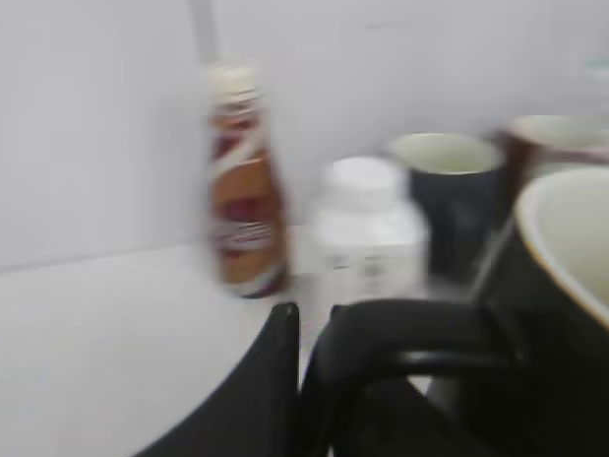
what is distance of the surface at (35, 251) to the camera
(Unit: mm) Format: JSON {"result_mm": 379}
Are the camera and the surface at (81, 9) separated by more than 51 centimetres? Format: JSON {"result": false}
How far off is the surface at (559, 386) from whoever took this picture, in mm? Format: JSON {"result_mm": 75}
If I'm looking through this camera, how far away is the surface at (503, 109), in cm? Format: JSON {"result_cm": 46.8}
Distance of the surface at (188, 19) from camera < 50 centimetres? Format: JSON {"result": true}
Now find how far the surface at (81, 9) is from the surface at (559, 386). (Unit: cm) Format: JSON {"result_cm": 33.5}
